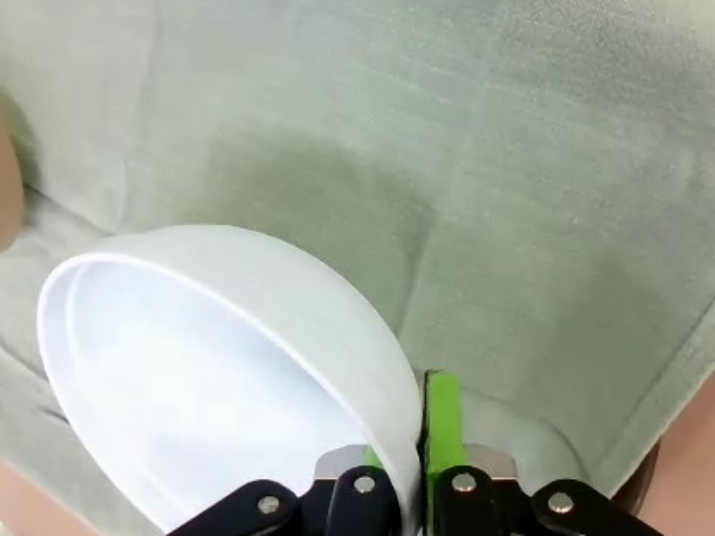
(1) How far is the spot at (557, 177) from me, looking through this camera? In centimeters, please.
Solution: 16.4 centimeters
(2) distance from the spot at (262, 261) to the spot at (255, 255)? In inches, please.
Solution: 0.1 inches
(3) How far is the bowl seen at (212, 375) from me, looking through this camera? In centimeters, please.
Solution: 17.0 centimeters
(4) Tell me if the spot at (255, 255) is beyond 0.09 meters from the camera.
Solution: yes
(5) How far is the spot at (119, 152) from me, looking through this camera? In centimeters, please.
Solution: 21.7 centimeters
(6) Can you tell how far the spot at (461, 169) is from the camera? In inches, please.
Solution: 6.8 inches
